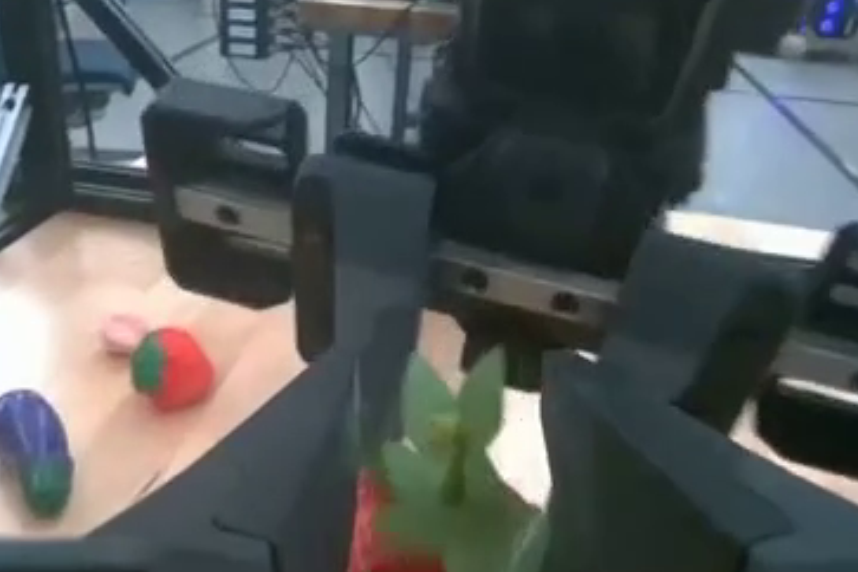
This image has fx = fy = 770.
How far is the small red strawberry at (169, 362) displaced sideways from the gripper fingers? Roughly is fine. Answer in a sentence.

It comes to 12 centimetres left.

How much does the wrist need to advance for the fingertips to be even with the small red strawberry at (169, 362)? Roughly is fine. Answer in a sentence.

It's 28 centimetres.

